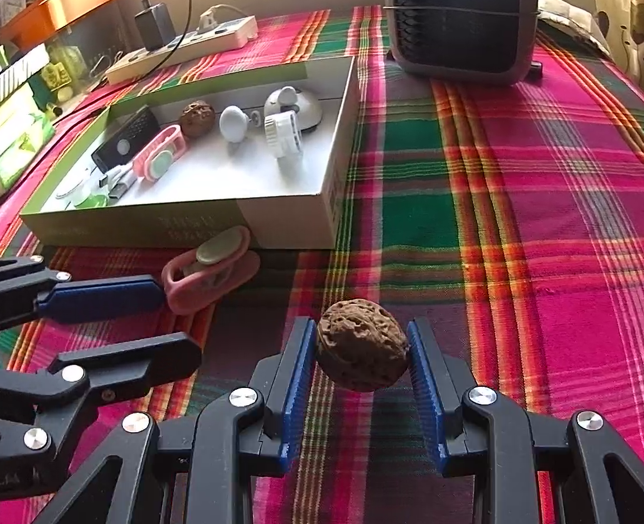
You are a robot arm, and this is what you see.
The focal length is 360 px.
ok so the brown walnut seen at (361, 344) and the spot seen at (460, 13), which one is further away from the camera in this shot
Answer: spot seen at (460, 13)
Okay, how far behind the spot at (180, 257) does the power strip seen at (183, 48) sit? I need it in cm. A rough figure will do.
Answer: 25
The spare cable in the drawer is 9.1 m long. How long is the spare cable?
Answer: The spare cable is 9.1 m long.
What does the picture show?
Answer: A black and blue gripper is positioned around a brown walnut on a colourful plaid cloth, with an open box of small items behind it.
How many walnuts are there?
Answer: There are two walnuts.
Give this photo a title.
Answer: Walnut Between Gripper Jaws on a Plaid Tablecloth.
